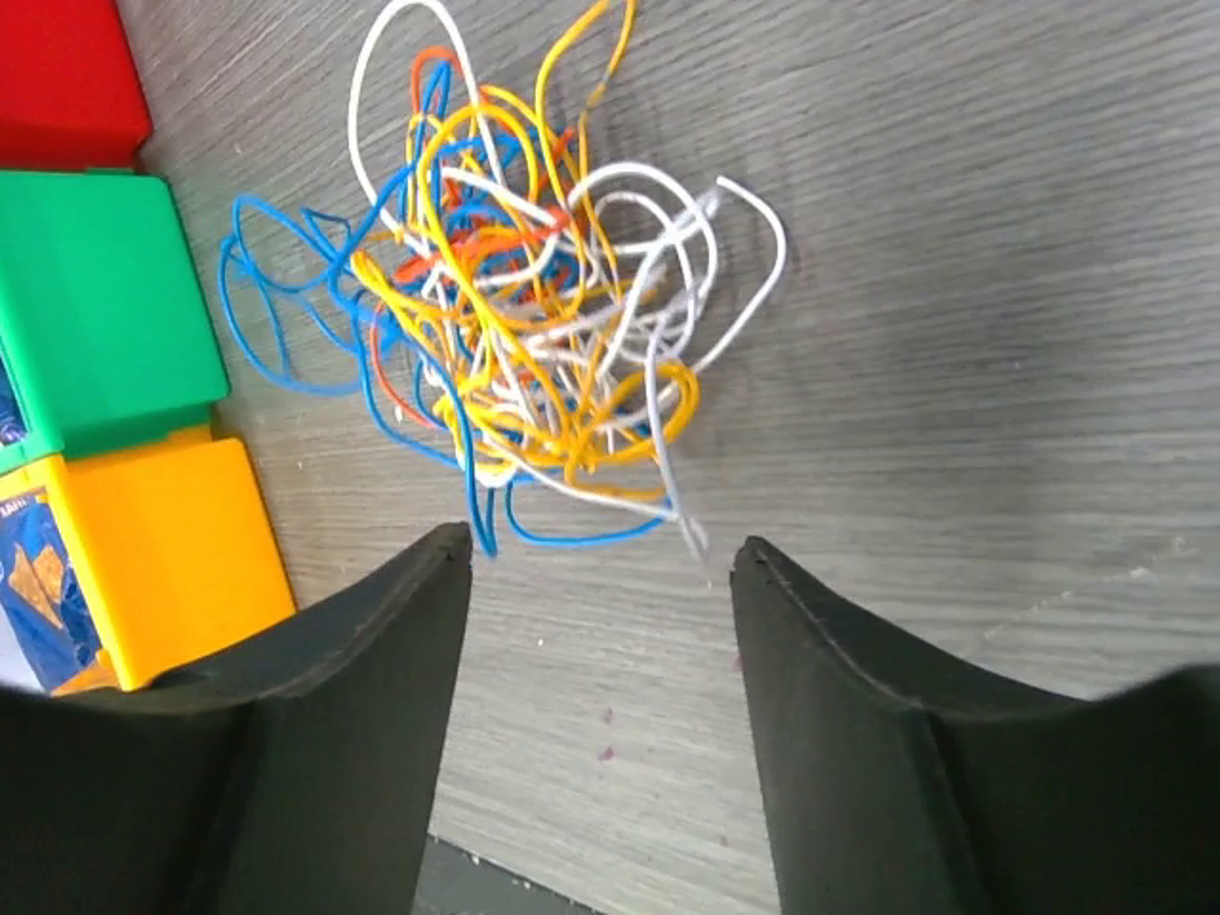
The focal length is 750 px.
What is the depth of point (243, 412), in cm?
34.4
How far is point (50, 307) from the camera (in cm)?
28.8
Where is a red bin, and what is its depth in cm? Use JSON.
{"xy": [73, 109], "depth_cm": 30.6}
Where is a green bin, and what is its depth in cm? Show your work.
Pixel: (111, 363)
Edges: (114, 174), (114, 448)
Size in pixels = 448 - 174 = 274 px
True size ≈ 11.7 cm
Distance = focal length · true size / size in pixels = 750 · 11.7 / 274 = 32.0 cm
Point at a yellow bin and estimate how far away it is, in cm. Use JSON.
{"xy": [162, 528], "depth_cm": 31.3}
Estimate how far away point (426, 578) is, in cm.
11.4
